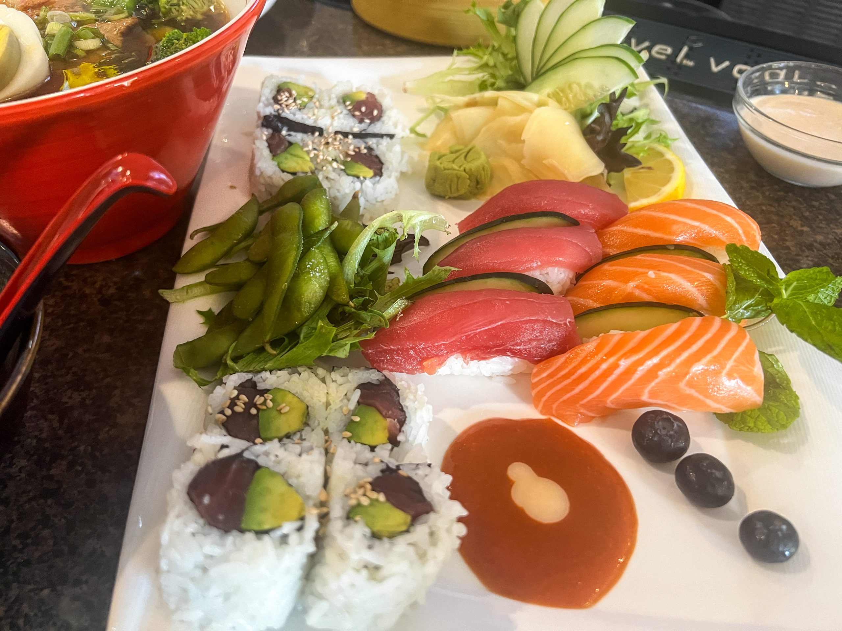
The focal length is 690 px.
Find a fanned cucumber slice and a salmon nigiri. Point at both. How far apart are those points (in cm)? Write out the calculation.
Fanned cucumber slice: at (583, 81), depth ≈ 32.2 cm
Salmon nigiri: at (653, 371), depth ≈ 21.8 cm
Difference in the image plane ≈ 12.6 cm
Depth difference = 32.2 - 21.8 = 10.4 cm
Straight-line distance = √(difference in the image plane² + depth difference²) = √(12.6² + 10.4²) = 16.3 cm
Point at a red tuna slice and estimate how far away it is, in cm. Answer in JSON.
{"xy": [474, 330], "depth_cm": 22.9}
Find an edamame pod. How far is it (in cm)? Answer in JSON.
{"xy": [281, 262], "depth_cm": 22.3}
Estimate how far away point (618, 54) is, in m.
0.32
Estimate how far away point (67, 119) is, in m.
0.17
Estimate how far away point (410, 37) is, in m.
0.38
